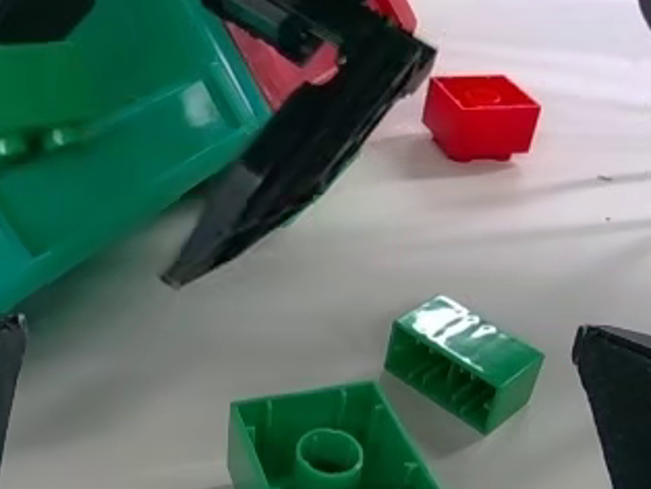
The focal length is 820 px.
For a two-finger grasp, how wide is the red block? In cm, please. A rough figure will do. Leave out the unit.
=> 4
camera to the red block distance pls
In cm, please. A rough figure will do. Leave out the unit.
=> 30
